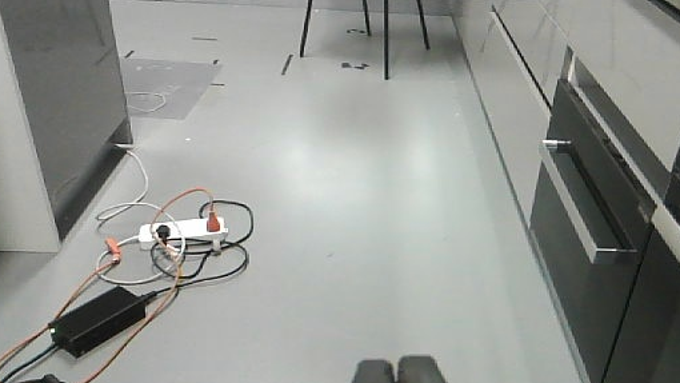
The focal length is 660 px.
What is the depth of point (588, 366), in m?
1.293
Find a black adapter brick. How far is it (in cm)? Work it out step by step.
Position in the image: (108, 314)
Opposite edges: (87, 302), (109, 338)
Size in pixels = √((109 - 87)² + (338 - 302)²) = 42 px
Physical size ≈ 9.7 cm
Depth = focal length × physical size / size in pixels = 660 × 9.7 / 42 = 152.4 cm
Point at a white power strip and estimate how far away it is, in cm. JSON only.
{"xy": [194, 230], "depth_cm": 173.3}
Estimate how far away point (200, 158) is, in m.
2.162
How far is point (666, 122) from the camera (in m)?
0.938
